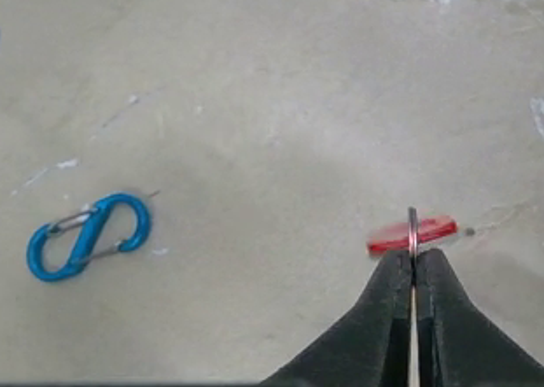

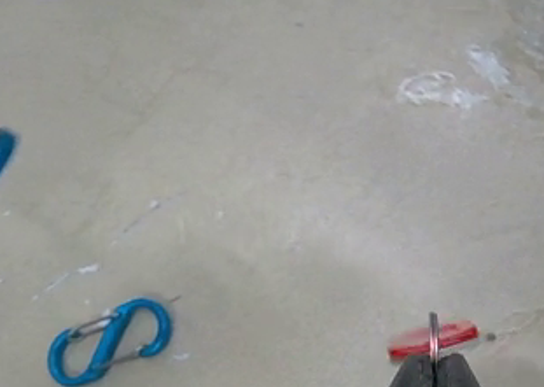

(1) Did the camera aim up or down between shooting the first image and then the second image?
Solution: up
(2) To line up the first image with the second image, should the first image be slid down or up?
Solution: down
